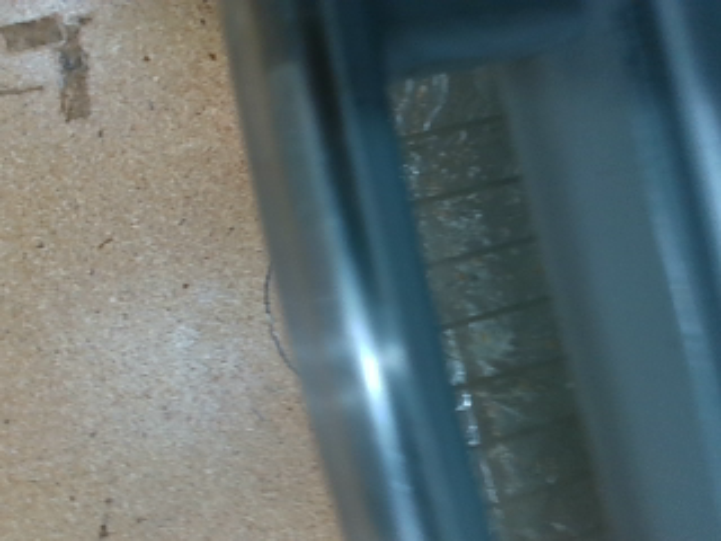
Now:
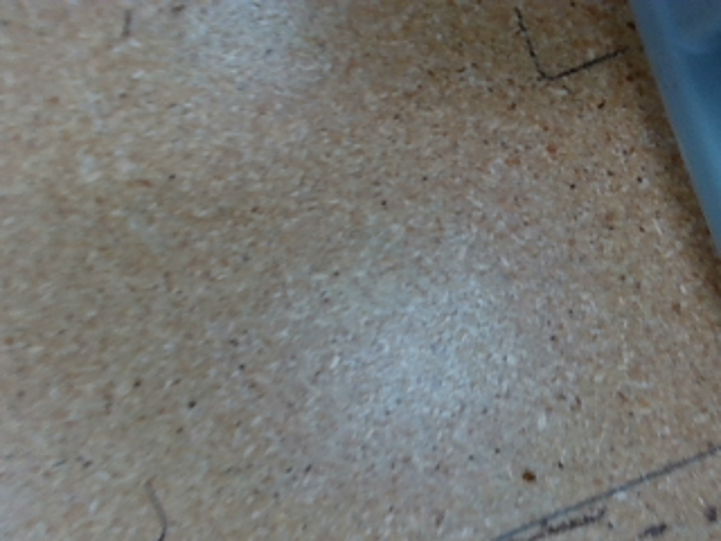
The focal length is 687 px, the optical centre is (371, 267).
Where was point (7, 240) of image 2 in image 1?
out of view
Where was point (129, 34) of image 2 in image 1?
out of view
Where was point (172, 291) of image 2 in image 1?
out of view
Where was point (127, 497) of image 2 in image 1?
out of view
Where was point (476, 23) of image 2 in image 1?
out of view
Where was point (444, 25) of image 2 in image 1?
out of view
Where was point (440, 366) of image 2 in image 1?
out of view
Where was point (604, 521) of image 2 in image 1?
out of view
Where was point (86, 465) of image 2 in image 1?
out of view
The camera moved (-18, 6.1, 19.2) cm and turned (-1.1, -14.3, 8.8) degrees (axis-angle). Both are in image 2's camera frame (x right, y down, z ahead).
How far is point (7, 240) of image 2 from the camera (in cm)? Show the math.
Match in image 1: out of view, so can't triangulate
Estimated depth ≈ 14.7 cm
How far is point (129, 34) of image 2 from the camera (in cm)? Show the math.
Match in image 1: out of view, so can't triangulate
Estimated depth ≈ 14.1 cm
